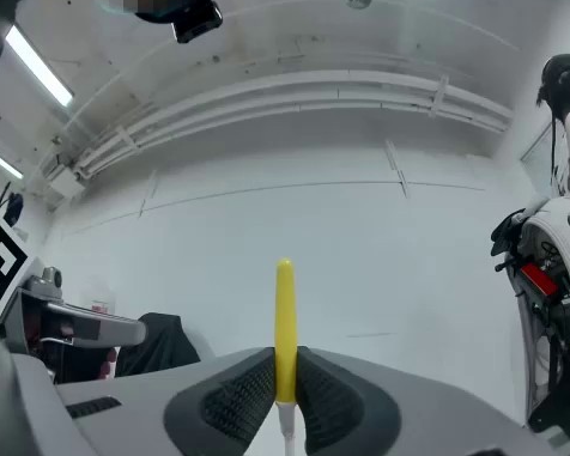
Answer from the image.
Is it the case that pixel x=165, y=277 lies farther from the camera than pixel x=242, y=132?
no
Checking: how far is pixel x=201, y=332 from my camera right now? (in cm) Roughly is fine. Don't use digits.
one hundred one centimetres
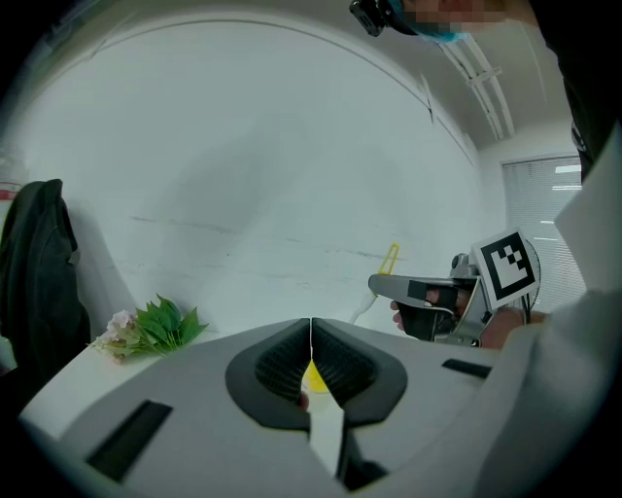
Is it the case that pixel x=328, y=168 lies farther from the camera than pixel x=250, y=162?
yes
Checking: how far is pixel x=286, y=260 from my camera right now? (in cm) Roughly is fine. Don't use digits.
forty-three centimetres
